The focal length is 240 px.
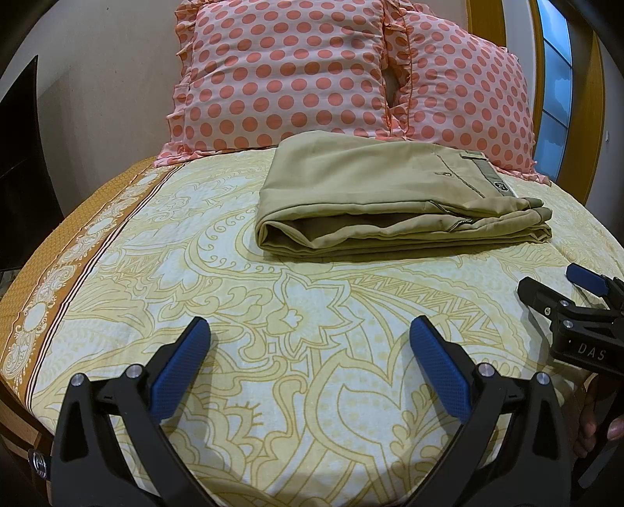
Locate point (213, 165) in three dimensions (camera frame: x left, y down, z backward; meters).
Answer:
(0.151, -0.138, -0.328)

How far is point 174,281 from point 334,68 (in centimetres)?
44.3

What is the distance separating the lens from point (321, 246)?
150 mm

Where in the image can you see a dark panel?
(20, 156)

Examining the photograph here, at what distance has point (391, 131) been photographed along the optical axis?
0.41 metres

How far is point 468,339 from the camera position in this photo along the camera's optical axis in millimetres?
104

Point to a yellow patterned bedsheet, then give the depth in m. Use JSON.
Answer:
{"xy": [273, 351], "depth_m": 0.105}

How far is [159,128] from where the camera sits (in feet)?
1.52

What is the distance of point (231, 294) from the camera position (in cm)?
13.2

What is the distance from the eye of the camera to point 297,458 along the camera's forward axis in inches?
2.65

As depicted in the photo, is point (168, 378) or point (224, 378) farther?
point (224, 378)

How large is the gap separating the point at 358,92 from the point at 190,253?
0.41 metres

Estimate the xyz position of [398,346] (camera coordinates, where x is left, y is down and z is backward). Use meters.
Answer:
(-0.043, 0.045, -0.106)

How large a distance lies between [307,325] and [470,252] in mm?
144

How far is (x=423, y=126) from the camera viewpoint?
40.3 cm

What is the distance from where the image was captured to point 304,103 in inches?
14.33

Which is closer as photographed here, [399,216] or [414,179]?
[399,216]

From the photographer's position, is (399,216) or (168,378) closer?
(168,378)

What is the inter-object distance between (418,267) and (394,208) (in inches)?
1.68
